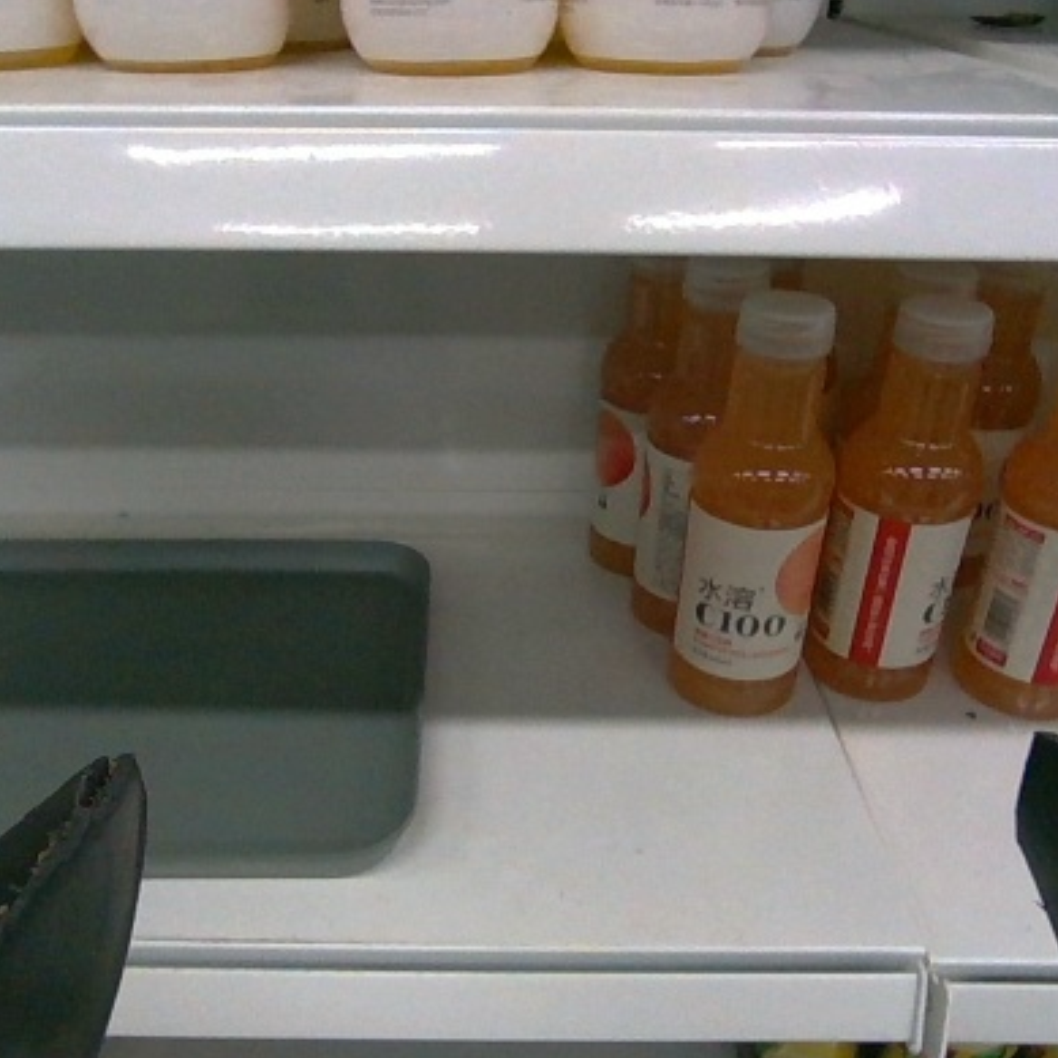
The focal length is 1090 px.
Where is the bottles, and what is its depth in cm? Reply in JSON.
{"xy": [896, 523], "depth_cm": 48.1}
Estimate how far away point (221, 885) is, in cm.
42.4
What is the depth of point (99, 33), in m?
0.32
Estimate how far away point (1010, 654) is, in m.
0.51
